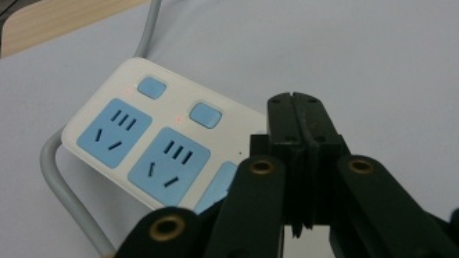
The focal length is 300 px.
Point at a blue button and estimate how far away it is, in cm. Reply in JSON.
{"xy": [204, 115], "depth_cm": 16.9}
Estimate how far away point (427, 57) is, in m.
0.207
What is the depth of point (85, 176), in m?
0.191
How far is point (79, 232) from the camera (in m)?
0.175
